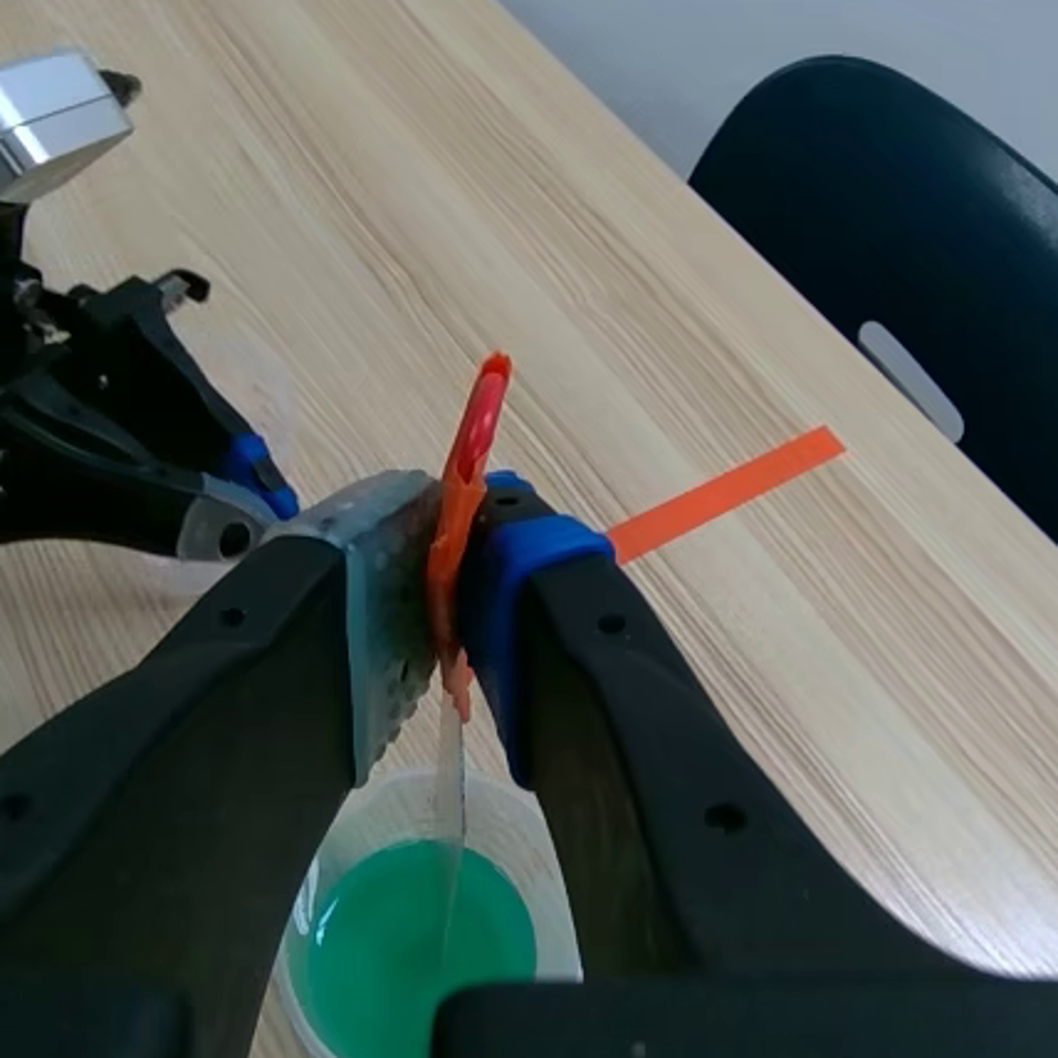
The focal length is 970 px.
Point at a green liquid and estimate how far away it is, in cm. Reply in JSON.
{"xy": [374, 985], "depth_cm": 33.6}
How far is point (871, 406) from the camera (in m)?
0.557
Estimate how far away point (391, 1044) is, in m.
0.323
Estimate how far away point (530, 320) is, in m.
0.553
